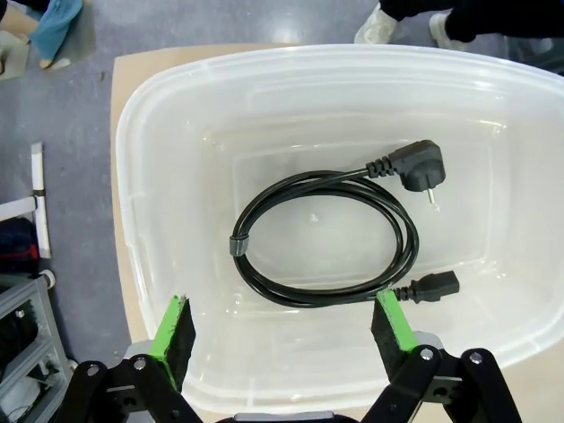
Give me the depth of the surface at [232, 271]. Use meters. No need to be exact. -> 0.28 m
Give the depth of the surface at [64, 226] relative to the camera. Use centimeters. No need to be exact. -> 118 cm
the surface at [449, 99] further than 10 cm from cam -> Yes
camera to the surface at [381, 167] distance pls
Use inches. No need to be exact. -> 9 in
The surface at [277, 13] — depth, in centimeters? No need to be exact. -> 104 cm
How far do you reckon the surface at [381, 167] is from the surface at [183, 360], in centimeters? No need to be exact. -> 19 cm
